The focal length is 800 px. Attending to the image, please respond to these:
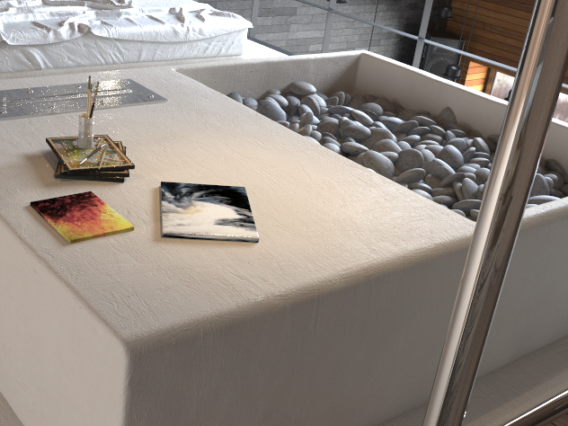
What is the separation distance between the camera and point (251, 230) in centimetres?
218

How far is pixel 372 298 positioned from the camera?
2151mm

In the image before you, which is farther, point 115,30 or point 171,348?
point 115,30

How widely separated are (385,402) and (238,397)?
0.65 m

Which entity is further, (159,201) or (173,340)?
(159,201)

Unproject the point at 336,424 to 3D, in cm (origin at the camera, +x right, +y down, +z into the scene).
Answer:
(15, 60, 229)

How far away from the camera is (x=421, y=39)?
224 inches

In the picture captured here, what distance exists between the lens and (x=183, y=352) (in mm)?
1753

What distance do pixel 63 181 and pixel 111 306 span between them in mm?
694

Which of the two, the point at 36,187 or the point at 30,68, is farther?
the point at 30,68

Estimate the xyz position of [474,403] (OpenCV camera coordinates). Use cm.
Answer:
(61, 61, 263)

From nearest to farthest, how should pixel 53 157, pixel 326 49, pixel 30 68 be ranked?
pixel 53 157
pixel 30 68
pixel 326 49

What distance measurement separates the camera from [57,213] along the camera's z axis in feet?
6.94

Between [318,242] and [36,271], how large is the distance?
0.76 meters

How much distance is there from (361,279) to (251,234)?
0.32 metres

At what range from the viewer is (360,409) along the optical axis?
2.35 meters

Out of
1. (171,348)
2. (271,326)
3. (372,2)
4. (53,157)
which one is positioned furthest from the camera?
(372,2)

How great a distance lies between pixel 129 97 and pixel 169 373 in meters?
1.65

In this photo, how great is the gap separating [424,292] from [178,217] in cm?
73

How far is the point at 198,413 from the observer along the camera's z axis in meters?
1.86

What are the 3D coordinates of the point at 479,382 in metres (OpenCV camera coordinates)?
(0.65, 0.57, 2.74)

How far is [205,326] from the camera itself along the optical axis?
1.78 meters

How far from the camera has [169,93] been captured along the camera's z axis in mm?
3263
